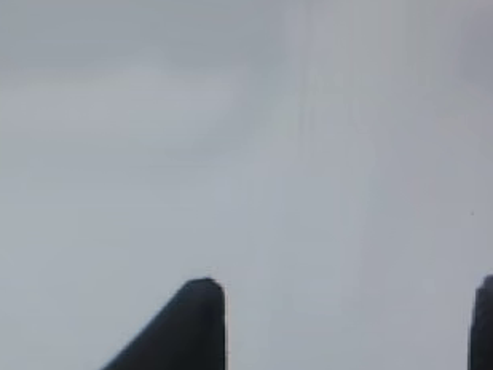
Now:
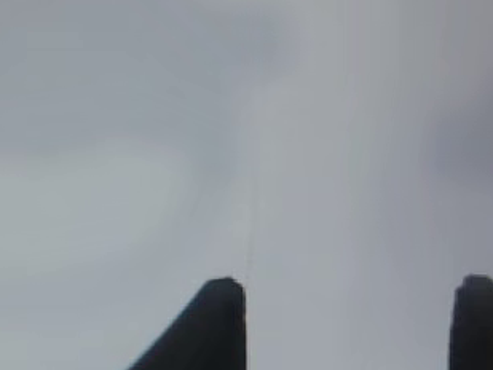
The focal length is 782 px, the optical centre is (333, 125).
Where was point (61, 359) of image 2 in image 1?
[114, 200]
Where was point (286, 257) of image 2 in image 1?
[339, 98]
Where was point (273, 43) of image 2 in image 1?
out of view
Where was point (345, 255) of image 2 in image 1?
[402, 96]
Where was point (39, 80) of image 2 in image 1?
out of view
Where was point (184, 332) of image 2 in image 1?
on the gripper
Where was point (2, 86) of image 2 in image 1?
out of view
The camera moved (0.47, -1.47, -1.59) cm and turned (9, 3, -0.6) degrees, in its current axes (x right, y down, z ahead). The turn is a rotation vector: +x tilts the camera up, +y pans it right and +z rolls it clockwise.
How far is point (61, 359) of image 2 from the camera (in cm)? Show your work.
Same point in image 1: (114, 200)
Lens distortion: small
Without the rotation = (114, 200) rotated by (-9, -3, 0.6) degrees = (61, 327)
Disparity in y = 327 - 359 = -32 px
Pixels from centre = 327 - 125 = 202 px
Depth = (focal length · move down - pixels from centre · move ahead) / disparity = (782 · (-1.47) - 202 · (-1.59)) / (-32) = (-1149.54 - (-321.18)) / (-32) = -828.36 / (-32) = 25.9 cm
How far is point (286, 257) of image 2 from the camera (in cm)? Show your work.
Same point in image 1: (339, 98)
Lens distortion: small
Without the rotation = (339, 98) rotated by (-9, -3, 0.6) degrees = (297, 221)
Disparity in y = 221 - 257 = -36 px
Pixels from centre = 221 - 125 = 96 px
Depth = (focal length · move down - pixels from centre · move ahead) / disparity = (782 · (-1.47) - 96 · (-1.59)) / (-36) = (-1149.54 - (-152.64)) / (-36) = -996.9 / (-36) = 27.7 cm
